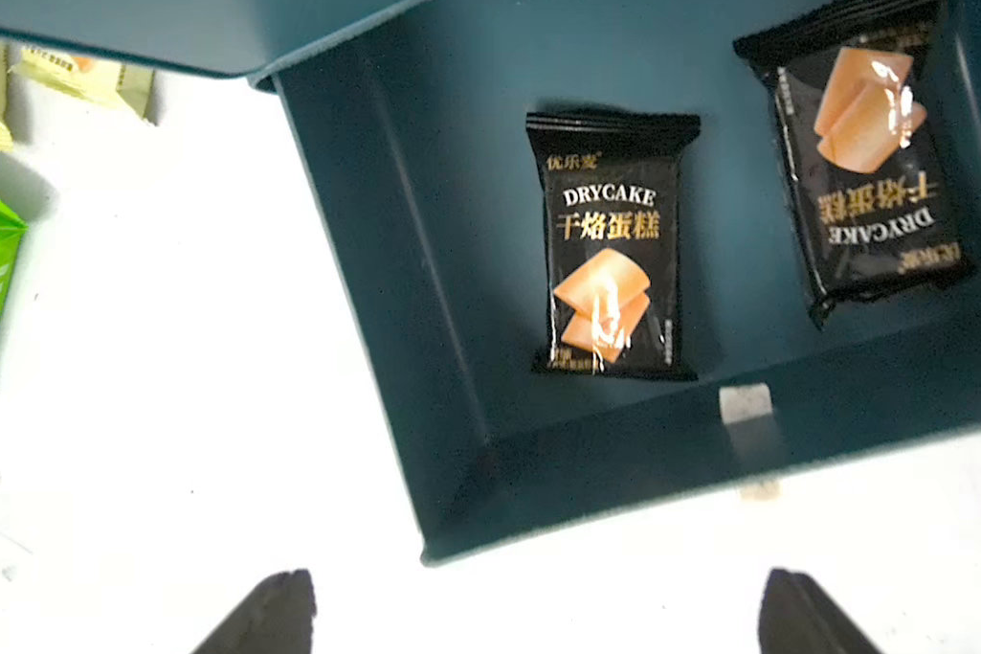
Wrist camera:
1. Left or right of the gripper: the black packet at pixel x=608, y=159? Answer in JSON.
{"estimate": "right"}
2. Quick one: is the pale yellow cookie packet at pixel x=110, y=83 leftward of the tool tip? Answer in JSON.
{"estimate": true}
3. Report the distance the pale yellow cookie packet at pixel x=110, y=83 lies ahead of the fingertips along the gripper's heading. In centimetres, please. Answer in JSON.
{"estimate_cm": 16.2}
